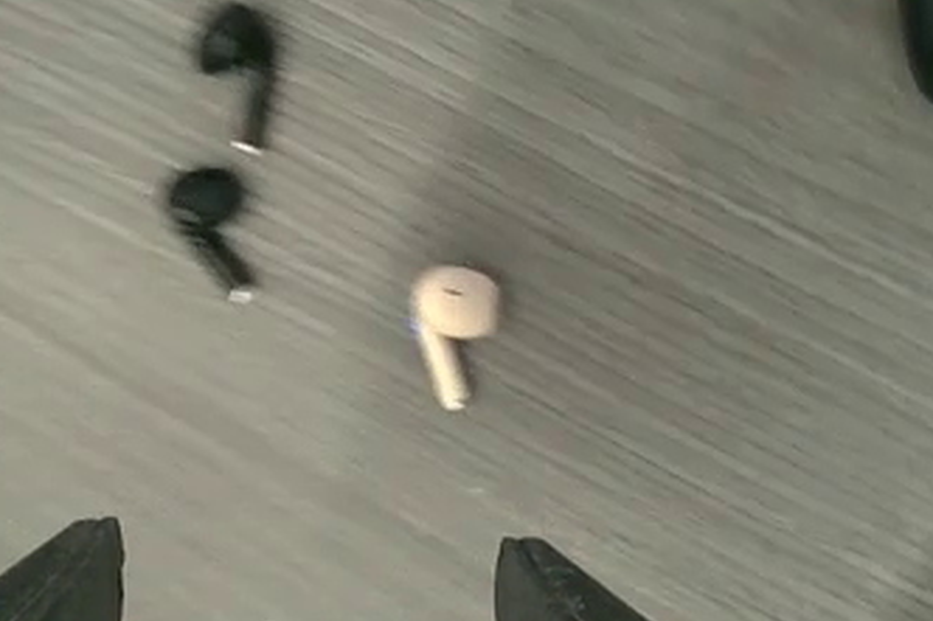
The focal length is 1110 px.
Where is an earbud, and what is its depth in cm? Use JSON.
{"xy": [453, 296], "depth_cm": 23.6}
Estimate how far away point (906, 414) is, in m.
0.219
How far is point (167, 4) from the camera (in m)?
0.250
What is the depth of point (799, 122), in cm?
21.4
